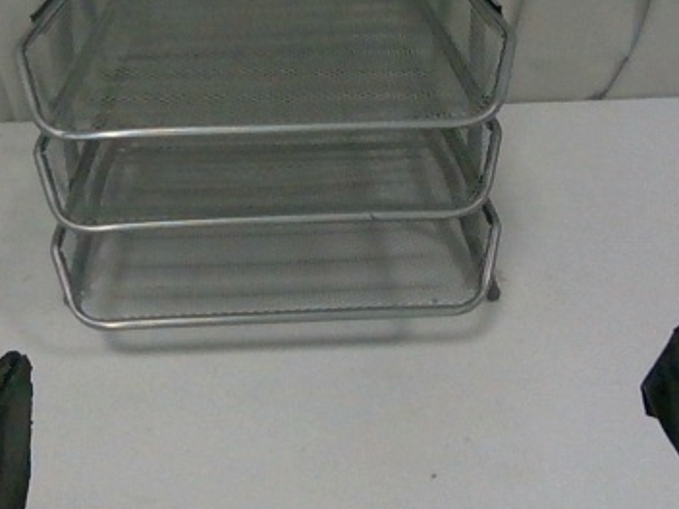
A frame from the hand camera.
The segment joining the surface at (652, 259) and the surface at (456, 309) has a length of 8.3 inches.
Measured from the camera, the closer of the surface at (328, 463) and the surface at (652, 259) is the surface at (328, 463).
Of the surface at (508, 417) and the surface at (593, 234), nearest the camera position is the surface at (508, 417).
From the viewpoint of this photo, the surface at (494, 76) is 16.2 inches away.
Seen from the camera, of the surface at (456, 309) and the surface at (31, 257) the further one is the surface at (31, 257).
